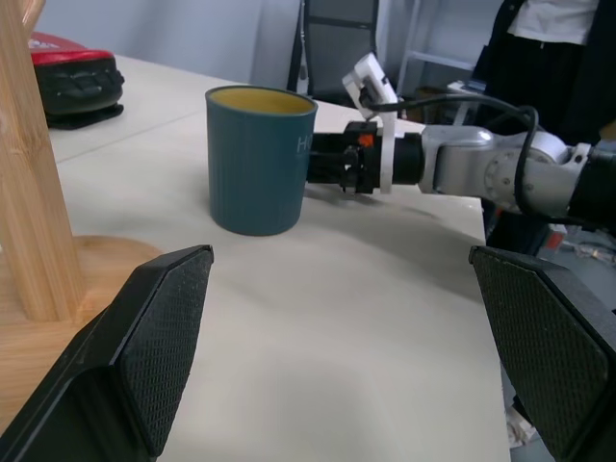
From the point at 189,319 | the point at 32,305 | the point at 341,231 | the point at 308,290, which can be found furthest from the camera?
the point at 341,231

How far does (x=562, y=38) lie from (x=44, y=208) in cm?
116.8

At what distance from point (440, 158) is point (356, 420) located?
23.4 centimetres

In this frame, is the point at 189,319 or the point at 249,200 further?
the point at 249,200

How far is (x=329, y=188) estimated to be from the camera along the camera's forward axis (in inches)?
15.14

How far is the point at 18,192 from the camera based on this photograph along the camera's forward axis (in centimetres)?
14.7

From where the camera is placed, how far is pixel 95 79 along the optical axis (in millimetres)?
398

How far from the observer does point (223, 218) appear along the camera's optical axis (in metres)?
0.288

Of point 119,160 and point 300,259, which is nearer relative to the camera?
point 300,259

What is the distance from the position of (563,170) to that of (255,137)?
224 mm

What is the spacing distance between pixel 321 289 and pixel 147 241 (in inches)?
4.97

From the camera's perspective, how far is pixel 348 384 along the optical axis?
190 mm

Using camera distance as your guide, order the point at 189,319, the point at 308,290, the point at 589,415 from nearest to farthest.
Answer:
1. the point at 589,415
2. the point at 189,319
3. the point at 308,290

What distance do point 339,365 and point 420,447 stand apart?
5.3cm

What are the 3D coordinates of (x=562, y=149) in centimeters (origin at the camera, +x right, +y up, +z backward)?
(19.4, 6.3, -28.8)

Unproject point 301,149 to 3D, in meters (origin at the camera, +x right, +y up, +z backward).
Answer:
(-0.005, 0.059, -0.272)

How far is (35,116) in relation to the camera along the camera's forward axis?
145mm

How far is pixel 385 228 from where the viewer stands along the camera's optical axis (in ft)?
1.088

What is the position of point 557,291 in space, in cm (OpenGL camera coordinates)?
(4.6, -1.1, -6.9)

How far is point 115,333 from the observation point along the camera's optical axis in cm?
6.1

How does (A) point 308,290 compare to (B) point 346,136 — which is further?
(B) point 346,136

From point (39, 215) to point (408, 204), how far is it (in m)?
0.308

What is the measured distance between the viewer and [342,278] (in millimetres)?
264
